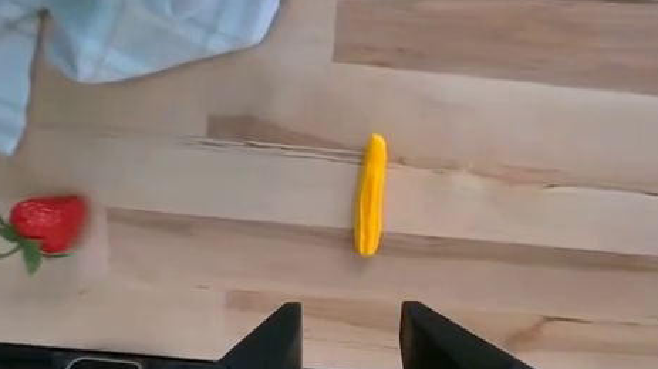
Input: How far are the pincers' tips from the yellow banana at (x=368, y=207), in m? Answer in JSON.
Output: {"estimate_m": 0.148}
